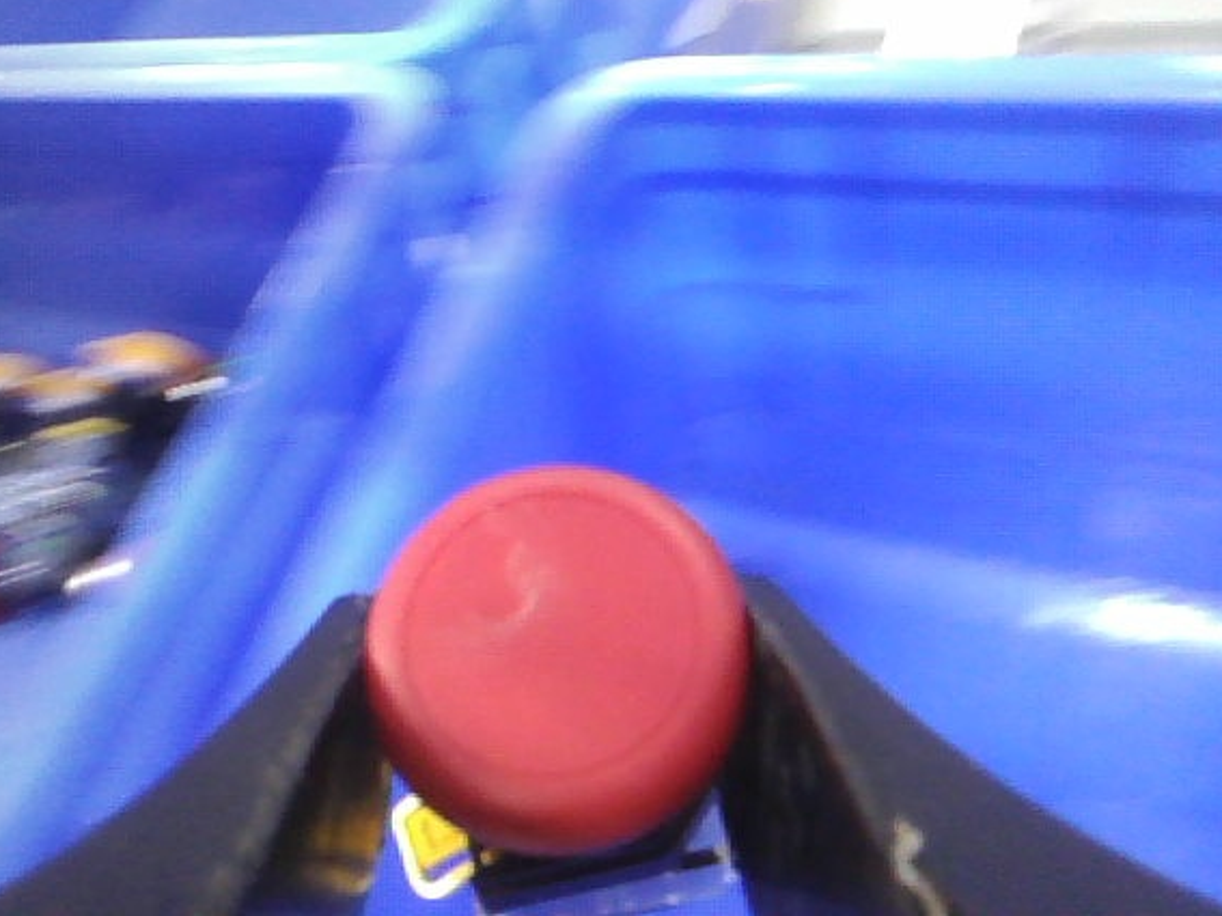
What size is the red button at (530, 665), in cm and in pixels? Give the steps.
Actual size ≈ 3.6 cm
Edges: (372, 697), (746, 622)
Size in pixels = sqrt((746 - 372)^2 + (697 - 622)^2) = 381 px
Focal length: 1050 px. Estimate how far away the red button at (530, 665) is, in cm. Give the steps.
Distance = focal length * actual size / size in pixels = 1050 * 3.6 / 381 = 9.9 cm
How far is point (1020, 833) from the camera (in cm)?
6.9
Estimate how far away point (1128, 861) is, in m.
0.067
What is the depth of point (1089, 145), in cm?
23.9
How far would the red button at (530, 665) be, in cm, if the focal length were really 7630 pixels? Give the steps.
Distance = focal length * actual size / size in pixels = 7630 * 3.6 / 381 = 72.1 cm
